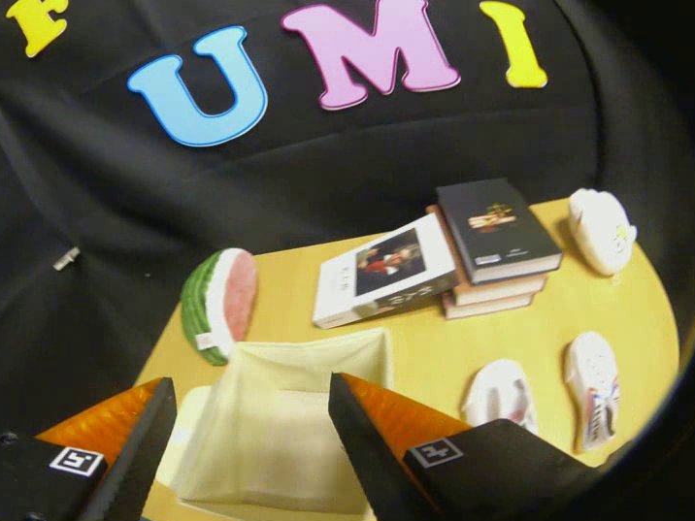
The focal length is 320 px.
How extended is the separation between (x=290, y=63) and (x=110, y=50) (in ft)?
1.57

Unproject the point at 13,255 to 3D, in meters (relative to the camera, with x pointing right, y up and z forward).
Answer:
(-0.973, 0.009, 0.553)

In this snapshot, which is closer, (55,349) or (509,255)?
(509,255)

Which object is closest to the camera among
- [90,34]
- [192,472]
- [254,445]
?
[192,472]

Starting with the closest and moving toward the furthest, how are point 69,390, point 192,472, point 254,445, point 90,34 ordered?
1. point 192,472
2. point 254,445
3. point 90,34
4. point 69,390

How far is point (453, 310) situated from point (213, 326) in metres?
0.43

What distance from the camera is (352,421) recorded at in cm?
11.1

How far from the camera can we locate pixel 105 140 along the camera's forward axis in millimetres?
623

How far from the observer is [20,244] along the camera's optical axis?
585 millimetres

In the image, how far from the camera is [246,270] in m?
0.66

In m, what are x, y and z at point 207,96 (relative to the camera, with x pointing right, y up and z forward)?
(-0.303, 0.454, 0.609)

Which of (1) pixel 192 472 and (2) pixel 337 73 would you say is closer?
(1) pixel 192 472

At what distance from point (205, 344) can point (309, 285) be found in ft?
0.91

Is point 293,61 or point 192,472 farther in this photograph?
point 293,61

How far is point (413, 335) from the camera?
53.9 cm

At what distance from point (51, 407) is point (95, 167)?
843 millimetres

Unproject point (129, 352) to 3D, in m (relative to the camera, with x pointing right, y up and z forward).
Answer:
(-0.695, -0.368, 0.832)

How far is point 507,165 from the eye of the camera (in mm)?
781

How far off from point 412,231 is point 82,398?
1.02 m

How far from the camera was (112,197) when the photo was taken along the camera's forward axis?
73.8 cm

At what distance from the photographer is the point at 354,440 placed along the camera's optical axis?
4.16 inches

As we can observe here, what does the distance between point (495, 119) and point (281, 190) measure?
626 millimetres

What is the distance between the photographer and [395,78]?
62.3 cm
